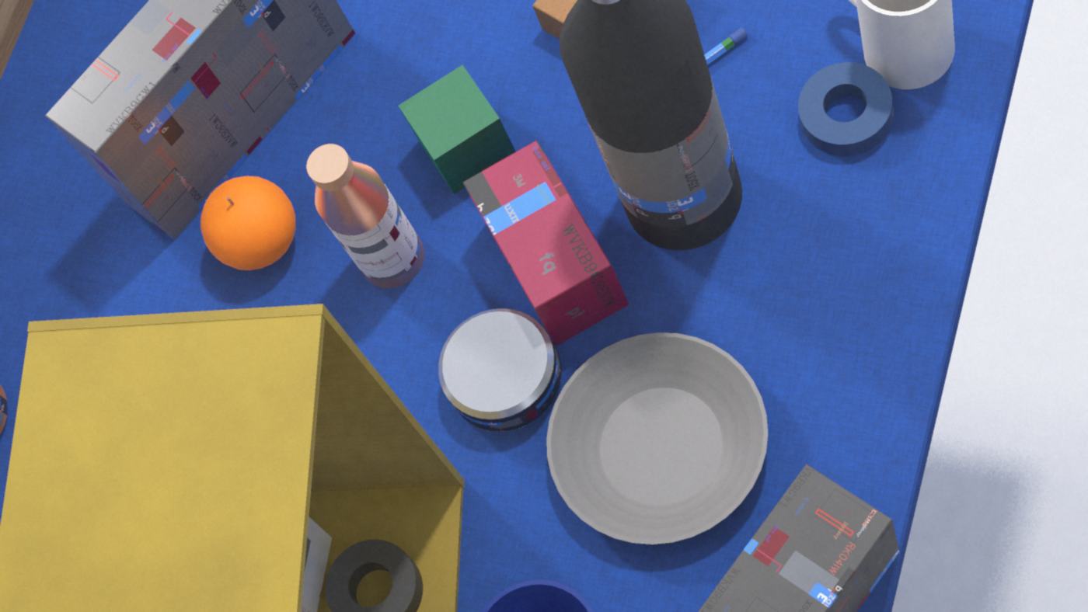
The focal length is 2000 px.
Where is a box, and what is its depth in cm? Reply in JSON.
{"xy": [547, 243], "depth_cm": 141.1}
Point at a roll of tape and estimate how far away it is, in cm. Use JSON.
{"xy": [366, 563], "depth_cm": 139.5}
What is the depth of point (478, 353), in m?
1.43
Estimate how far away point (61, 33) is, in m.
1.67
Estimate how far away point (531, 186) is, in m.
1.43
